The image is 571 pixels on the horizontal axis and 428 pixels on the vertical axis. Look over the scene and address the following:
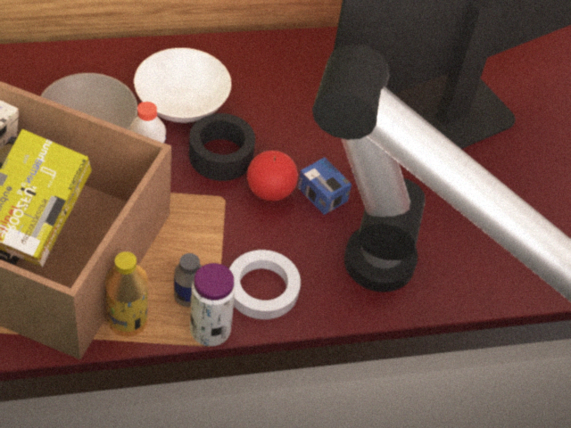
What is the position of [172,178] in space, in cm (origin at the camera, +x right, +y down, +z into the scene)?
(-18.9, -5.9, 180.6)

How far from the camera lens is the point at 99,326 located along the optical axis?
63.46 inches

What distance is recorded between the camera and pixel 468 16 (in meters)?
1.742

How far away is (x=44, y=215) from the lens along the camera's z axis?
1540 millimetres

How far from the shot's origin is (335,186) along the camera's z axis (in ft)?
5.799

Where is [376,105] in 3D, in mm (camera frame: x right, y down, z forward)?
(119, -143, 1418)

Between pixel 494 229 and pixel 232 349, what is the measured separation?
43.9 cm

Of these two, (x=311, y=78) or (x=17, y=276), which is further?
(x=311, y=78)

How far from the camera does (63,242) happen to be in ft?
5.584

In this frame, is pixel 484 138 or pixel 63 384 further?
pixel 63 384

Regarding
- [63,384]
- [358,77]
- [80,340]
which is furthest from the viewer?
[63,384]

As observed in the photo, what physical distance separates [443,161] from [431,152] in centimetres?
2.1

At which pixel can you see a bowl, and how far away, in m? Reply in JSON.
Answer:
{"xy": [183, 84], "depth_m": 1.934}

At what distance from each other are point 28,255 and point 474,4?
79.9 cm

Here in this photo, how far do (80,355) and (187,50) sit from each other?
0.620m

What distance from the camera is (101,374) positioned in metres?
2.478

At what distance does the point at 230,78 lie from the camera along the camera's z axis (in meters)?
1.962

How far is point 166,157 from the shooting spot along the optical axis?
5.322 ft
